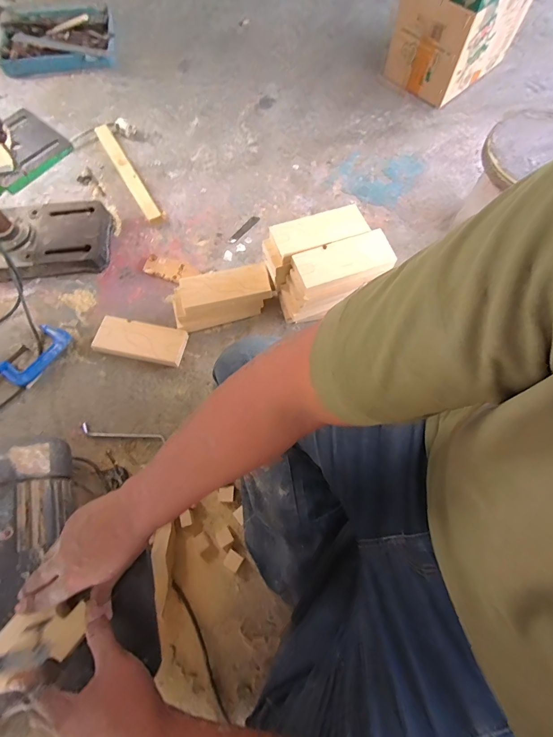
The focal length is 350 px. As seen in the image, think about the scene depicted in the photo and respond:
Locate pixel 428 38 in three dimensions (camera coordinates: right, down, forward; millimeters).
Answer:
(378, -822, 879)

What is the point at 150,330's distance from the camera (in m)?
0.723

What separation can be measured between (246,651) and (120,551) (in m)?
0.333

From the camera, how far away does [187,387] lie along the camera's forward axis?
0.709 metres

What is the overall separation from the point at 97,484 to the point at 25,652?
0.861ft

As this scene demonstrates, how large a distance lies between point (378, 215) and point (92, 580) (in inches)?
35.32

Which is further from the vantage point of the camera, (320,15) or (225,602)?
(320,15)

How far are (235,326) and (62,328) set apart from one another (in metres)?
0.361

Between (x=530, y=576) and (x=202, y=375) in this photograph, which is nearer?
(x=530, y=576)

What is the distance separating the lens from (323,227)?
2.190ft

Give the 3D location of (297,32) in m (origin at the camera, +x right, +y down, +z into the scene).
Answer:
(0.068, -1.093, 1.145)

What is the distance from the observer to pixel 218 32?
3.706 ft

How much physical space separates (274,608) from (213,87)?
1.309 meters

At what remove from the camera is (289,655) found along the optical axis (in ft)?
1.329

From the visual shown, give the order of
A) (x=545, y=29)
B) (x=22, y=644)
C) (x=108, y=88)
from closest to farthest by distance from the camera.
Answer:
(x=22, y=644) < (x=108, y=88) < (x=545, y=29)

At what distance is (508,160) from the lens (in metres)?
0.645

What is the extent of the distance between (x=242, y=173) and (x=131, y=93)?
438 millimetres

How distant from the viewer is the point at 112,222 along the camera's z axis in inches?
33.49

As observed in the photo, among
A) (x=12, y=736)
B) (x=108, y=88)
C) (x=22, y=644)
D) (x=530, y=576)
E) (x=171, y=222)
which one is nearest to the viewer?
(x=530, y=576)

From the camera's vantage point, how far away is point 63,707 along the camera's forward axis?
0.350 metres

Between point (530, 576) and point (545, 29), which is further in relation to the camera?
point (545, 29)

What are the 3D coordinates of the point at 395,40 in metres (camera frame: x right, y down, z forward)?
(0.322, -0.893, 0.960)

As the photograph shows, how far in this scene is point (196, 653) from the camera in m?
0.558
